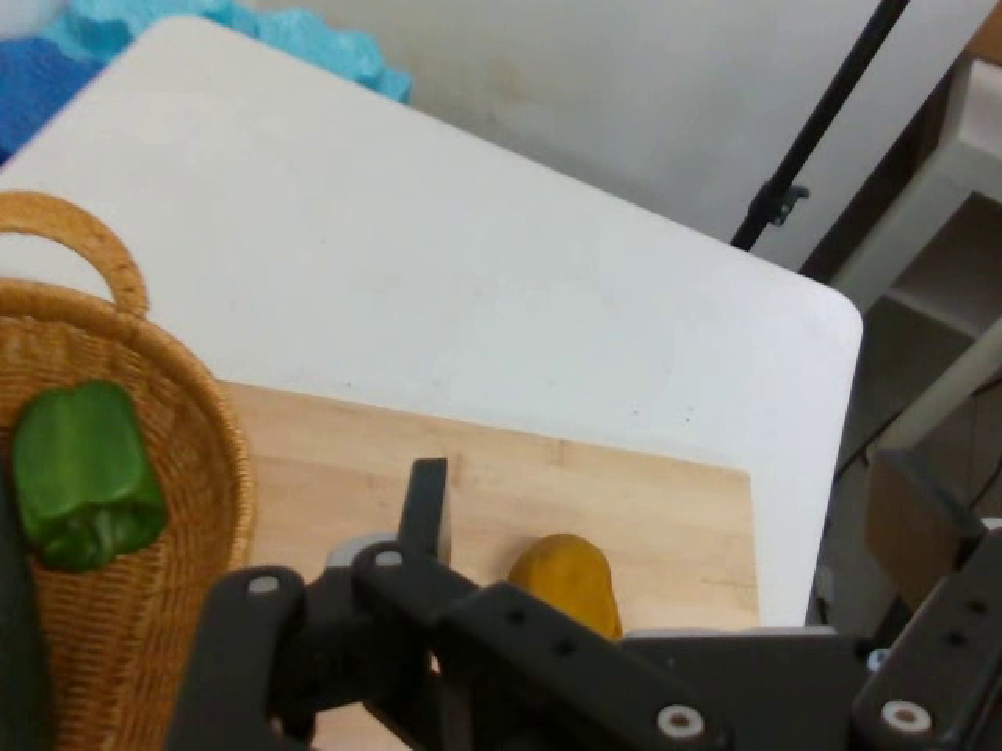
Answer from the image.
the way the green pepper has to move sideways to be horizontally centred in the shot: right.
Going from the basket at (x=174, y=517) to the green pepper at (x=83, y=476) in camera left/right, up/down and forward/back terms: 2.2 centimetres left, 2.8 centimetres up and 5.8 centimetres back.
